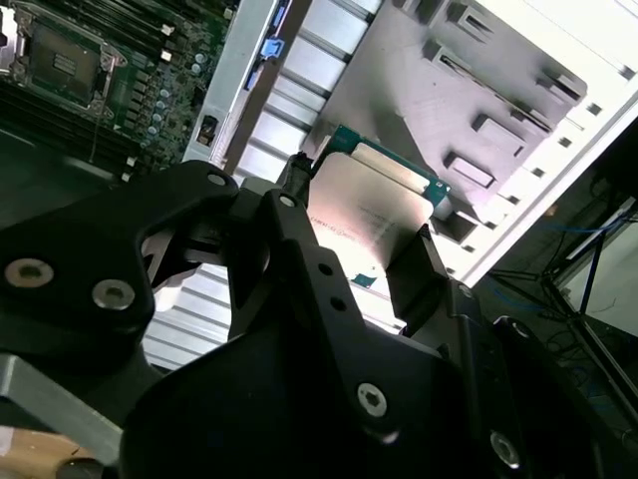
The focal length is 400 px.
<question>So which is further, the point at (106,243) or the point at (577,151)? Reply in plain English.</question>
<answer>It's the point at (577,151).</answer>
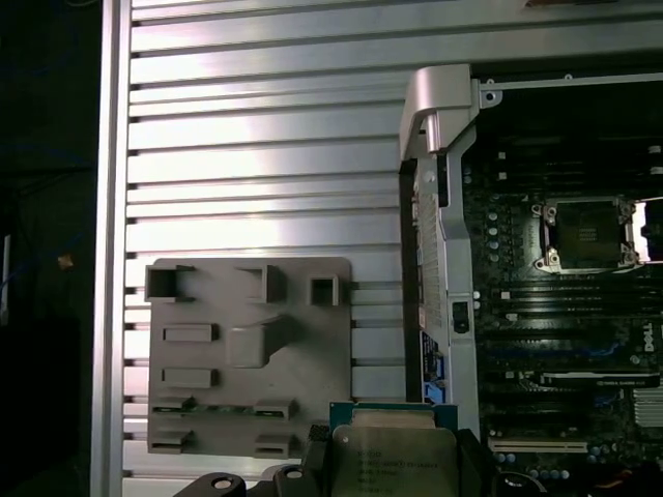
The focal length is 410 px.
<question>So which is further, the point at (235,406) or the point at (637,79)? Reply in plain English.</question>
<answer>It's the point at (235,406).</answer>
